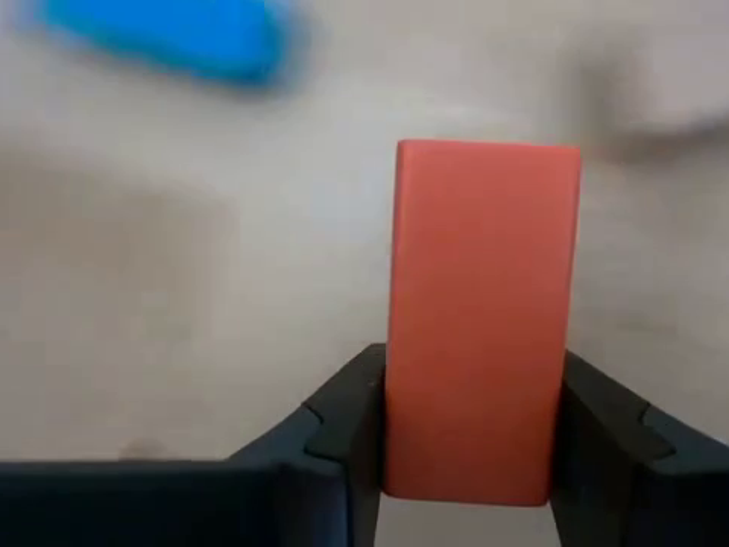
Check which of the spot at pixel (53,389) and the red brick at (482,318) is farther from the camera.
The spot at pixel (53,389) is further.
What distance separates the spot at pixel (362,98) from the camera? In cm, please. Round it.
15 centimeters from the camera.
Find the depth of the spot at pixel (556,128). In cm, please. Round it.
Close to 13 centimeters.
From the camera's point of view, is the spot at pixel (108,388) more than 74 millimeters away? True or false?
true
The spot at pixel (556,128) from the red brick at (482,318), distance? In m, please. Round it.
Somewhere around 0.08 meters.
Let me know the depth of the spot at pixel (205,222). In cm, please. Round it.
16 centimeters, roughly.
